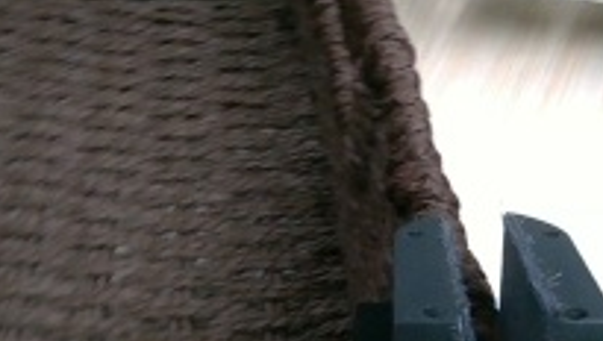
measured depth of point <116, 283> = 233 mm
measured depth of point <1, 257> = 241 mm
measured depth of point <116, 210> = 252 mm
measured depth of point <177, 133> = 274 mm
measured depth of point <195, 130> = 275 mm
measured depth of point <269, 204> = 251 mm
